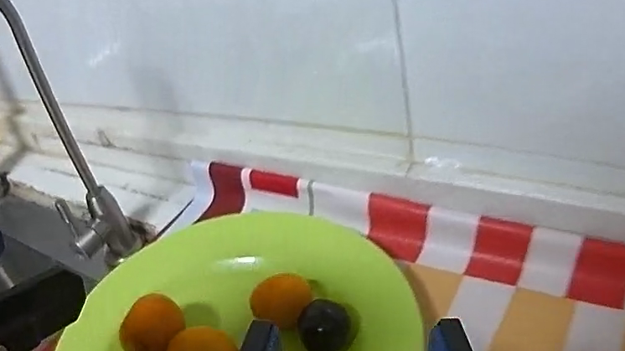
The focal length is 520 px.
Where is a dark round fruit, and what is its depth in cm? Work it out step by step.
Position in the image: (326, 327)
Endpoints: (301, 339), (350, 315)
Span in pixels = sqrt((350 - 301)**2 + (339 - 315)**2) = 55 px
Physical span ~ 2.9 cm
Depth = focal length * physical span / span in pixels = 520 * 2.9 / 55 = 27.4 cm
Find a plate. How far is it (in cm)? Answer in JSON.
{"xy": [209, 267], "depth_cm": 32.8}
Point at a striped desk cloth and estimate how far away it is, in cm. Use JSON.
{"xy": [600, 338], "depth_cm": 25.2}
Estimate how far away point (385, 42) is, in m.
0.29
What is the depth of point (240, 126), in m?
0.38
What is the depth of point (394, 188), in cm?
33.0
